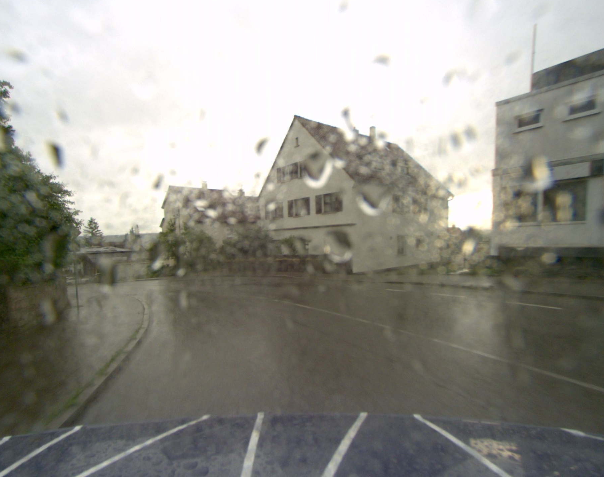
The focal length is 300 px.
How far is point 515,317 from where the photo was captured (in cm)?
1345

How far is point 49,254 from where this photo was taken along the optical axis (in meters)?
8.15

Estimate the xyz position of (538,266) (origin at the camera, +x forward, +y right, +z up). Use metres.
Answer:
(13.35, 9.14, -1.16)

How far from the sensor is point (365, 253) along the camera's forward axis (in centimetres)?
2105

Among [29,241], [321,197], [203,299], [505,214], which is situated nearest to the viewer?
[29,241]

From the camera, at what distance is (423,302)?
9129 mm

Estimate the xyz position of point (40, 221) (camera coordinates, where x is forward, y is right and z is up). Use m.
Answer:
(8.29, -7.96, 0.53)

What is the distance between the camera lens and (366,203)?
21.1 meters

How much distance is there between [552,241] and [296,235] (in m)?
14.8

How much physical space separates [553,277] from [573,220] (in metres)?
2.92

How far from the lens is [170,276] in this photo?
29543 mm

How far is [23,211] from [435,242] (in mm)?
27806

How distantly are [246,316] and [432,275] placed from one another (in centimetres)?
893

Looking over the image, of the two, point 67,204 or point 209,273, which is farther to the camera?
point 209,273

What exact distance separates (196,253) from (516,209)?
27.4 m

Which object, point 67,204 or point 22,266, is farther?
point 67,204

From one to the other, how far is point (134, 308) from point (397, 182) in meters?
19.9

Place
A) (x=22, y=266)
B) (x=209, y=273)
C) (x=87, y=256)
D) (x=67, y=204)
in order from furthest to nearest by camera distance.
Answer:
1. (x=87, y=256)
2. (x=209, y=273)
3. (x=67, y=204)
4. (x=22, y=266)

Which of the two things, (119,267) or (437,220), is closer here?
(437,220)

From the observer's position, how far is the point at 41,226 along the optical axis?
8310 millimetres

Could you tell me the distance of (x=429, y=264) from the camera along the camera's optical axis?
88.9 feet

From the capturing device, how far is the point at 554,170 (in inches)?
500

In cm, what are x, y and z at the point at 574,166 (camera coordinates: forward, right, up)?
(1243, 945, 248)
